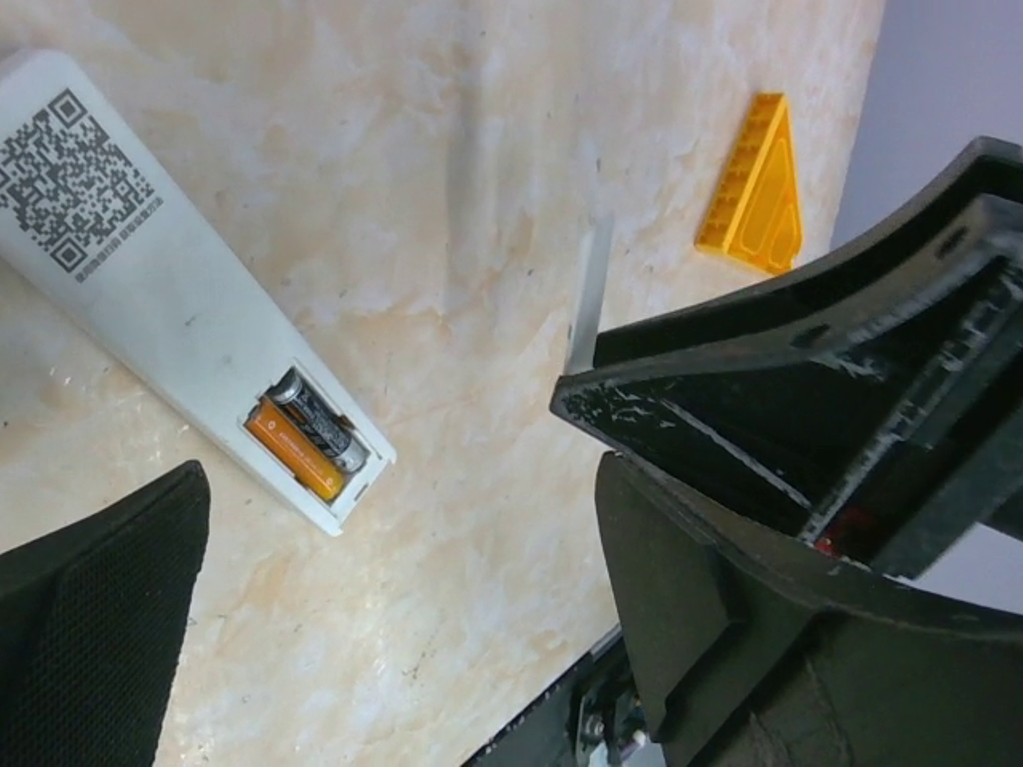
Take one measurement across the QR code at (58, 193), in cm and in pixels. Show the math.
Real size ≈ 2.5 cm
Opposite edges: (23, 229), (111, 141)
Apparent size = √((111 - 23)² + (229 - 141)²) = 124 px
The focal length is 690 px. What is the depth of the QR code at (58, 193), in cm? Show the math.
Distance = focal length × real size / apparent size = 690 × 2.5 / 124 = 13.9 cm
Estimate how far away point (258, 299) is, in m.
0.17
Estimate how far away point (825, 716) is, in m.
0.07
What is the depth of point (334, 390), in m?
0.20
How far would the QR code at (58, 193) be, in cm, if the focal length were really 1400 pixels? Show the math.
Distance = focal length × real size / apparent size = 1400 × 2.5 / 124 = 28.2 cm
